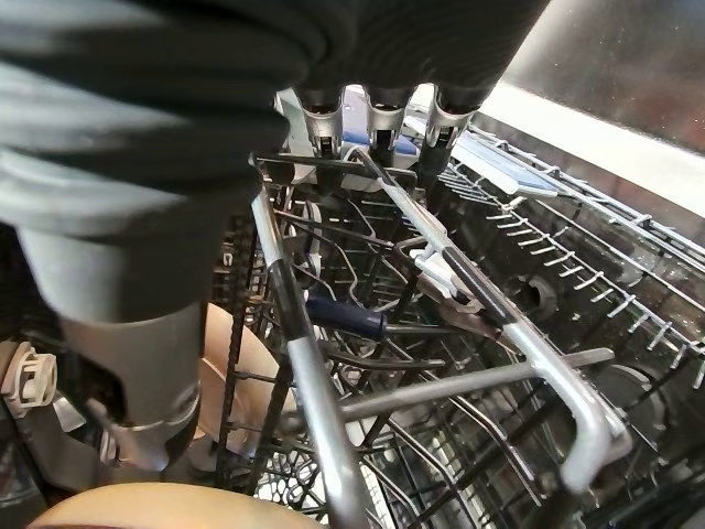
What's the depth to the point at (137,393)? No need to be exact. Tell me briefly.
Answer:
About 9 centimeters.
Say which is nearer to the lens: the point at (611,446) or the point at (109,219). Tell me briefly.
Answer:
Closer: the point at (109,219)
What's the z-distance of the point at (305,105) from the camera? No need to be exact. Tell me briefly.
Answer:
12 centimeters, roughly.
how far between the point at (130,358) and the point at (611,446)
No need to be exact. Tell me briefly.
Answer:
Straight line: 12 centimeters.
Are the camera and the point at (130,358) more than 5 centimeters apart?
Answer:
yes
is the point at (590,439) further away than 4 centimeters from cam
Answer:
yes
